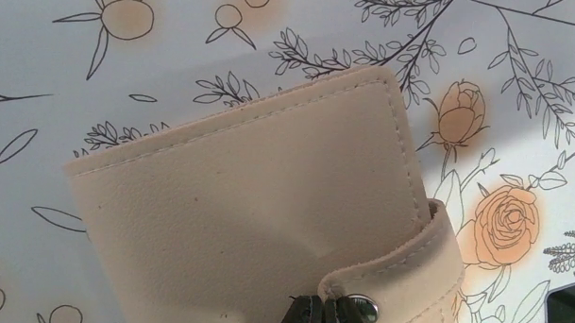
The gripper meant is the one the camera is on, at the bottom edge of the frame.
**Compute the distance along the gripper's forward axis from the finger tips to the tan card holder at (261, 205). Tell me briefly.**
Estimated 8 mm.

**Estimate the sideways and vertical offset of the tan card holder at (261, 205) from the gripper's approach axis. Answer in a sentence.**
Move the gripper 14 mm to the left and 26 mm up.

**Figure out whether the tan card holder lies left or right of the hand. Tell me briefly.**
Left, as far as I can tell.

